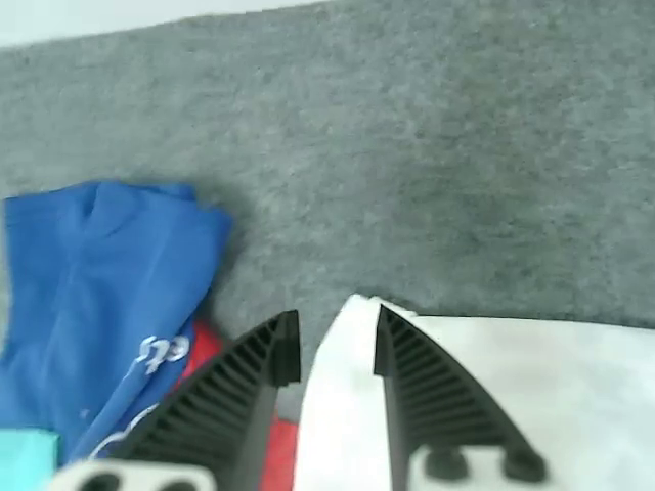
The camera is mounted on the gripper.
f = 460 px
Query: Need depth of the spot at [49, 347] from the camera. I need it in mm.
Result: I'd estimate 256 millimetres.
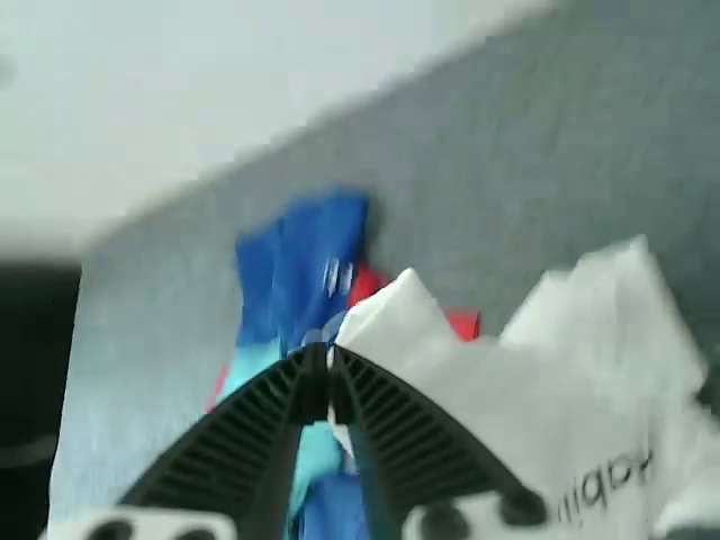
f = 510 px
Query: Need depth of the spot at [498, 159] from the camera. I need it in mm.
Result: I'd estimate 423 millimetres.
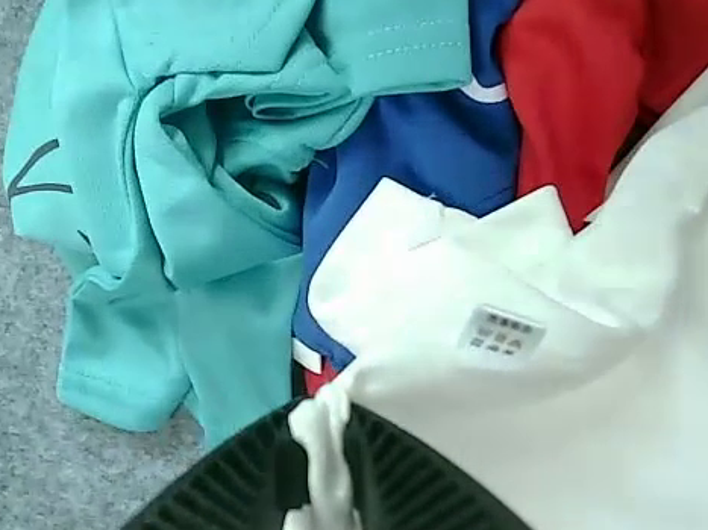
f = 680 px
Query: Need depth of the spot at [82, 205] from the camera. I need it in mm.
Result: I'd estimate 217 millimetres.
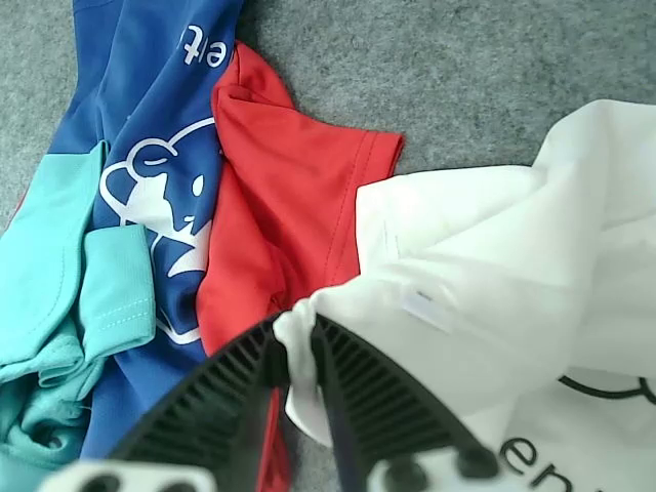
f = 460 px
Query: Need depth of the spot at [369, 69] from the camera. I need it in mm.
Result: I'd estimate 239 millimetres.
